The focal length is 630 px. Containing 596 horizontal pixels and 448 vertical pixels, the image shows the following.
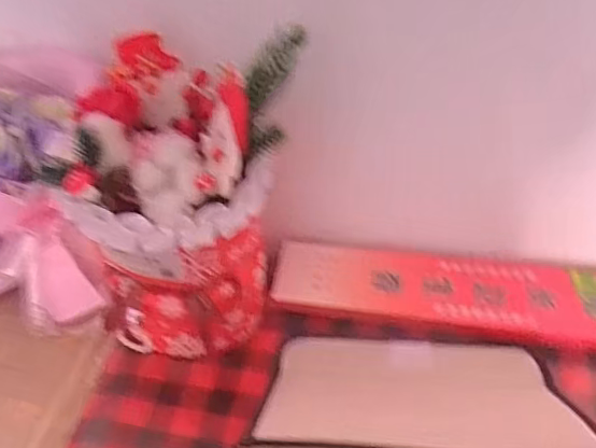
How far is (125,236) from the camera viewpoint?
0.470 m

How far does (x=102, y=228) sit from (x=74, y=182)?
49 millimetres

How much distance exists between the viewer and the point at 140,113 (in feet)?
1.726

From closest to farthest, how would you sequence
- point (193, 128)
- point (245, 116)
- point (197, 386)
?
point (245, 116) < point (193, 128) < point (197, 386)

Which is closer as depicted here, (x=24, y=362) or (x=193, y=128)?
(x=193, y=128)

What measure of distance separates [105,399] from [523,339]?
39.4 centimetres

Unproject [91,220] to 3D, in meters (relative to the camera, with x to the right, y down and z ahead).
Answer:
(-0.154, -0.003, 0.474)

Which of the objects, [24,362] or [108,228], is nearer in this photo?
[108,228]

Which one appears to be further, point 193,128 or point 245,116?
point 193,128

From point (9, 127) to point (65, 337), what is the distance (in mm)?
211

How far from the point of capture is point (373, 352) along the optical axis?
0.598 metres

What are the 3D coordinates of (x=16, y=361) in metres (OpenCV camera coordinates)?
(-0.276, 0.135, 0.621)

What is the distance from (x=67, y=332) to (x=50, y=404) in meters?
0.073

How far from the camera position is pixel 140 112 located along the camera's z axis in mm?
527

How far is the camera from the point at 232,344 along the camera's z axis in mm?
611

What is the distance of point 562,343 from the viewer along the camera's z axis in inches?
23.30

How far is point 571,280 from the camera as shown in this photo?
2.022 feet

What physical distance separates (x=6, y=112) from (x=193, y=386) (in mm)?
290

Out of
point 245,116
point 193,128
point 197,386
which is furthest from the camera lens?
point 197,386

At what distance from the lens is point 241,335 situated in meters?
0.617

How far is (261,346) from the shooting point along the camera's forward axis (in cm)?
60.7

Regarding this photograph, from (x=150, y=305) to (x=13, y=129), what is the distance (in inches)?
7.33

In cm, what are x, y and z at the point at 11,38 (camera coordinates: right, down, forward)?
(-27.8, -18.0, 61.5)
